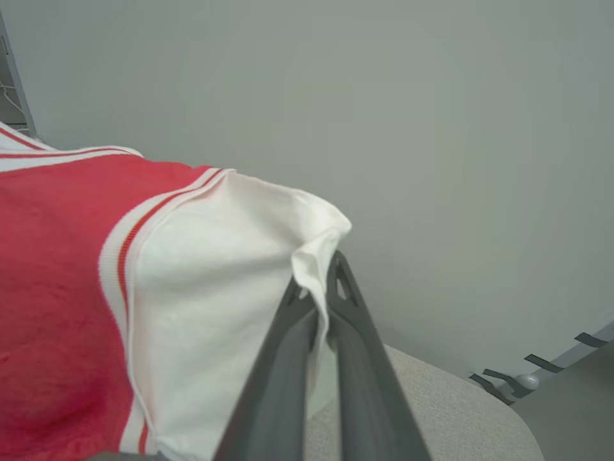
**Question:** Depth-wise, how much farther is the spot at pixel (x=379, y=266) than the spot at pixel (x=393, y=129)? Report lengths in mm. No need to be exact. Format: JSON
**Answer:** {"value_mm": 138}

**Question:** the depth at the spot at pixel (x=135, y=102)? Report lengths in mm. No need to be exact. Format: JSON
**Answer:** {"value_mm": 553}

**Question:** From the camera's viewpoint, is the spot at pixel (x=190, y=119) closer in than the spot at pixel (x=340, y=61)? Format: JSON
**Answer:** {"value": false}

**Question:** depth of the spot at pixel (x=352, y=186)
Report lengths in mm. No need to be exact. Format: JSON
**Answer:** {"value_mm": 479}

**Question:** Depth to the spot at pixel (x=501, y=333), please. Report lengths in mm. No need to be exact. Format: JSON
**Answer:** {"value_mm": 526}

**Question:** How long would a straight line from the spot at pixel (x=135, y=102) to the spot at pixel (x=190, y=119) be? Report lengths in mm. No need to be exact. Format: JSON
**Answer:** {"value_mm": 119}

